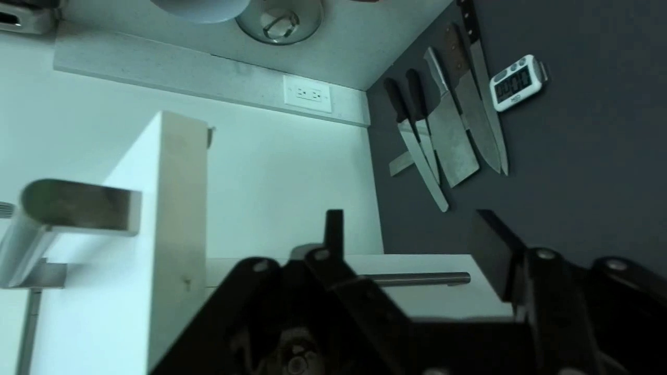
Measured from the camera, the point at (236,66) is 85 cm away.
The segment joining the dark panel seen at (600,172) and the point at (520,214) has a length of 13 cm.
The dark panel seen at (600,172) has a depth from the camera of 49 cm.
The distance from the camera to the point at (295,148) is 88 cm.
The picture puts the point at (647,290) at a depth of 10 cm.
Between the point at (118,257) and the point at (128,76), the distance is 69 cm.
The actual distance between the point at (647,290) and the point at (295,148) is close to 81 cm.
